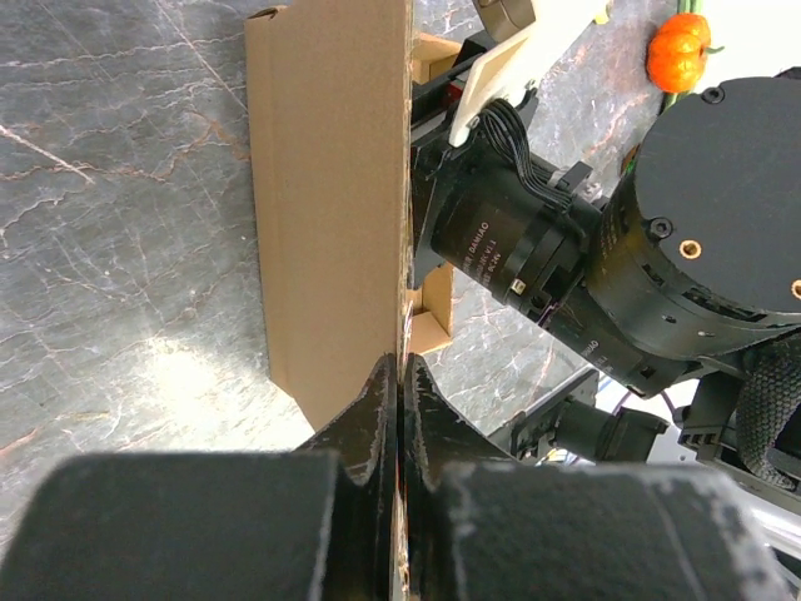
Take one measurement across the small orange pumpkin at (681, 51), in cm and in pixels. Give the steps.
True span ≈ 6.6 cm
Edge pixels: (656, 35), (704, 67)
Apparent span = √((704 − 656)² + (67 − 35)²) = 58 px
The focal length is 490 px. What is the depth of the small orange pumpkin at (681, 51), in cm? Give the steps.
Depth = focal length × true span / apparent span = 490 × 6.6 / 58 = 55.8 cm
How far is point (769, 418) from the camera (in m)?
0.153
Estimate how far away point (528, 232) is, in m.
0.176
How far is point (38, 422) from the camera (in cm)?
21.8
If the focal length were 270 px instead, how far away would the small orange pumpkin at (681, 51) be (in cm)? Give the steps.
Depth = focal length × true span / apparent span = 270 × 6.6 / 58 = 30.7 cm
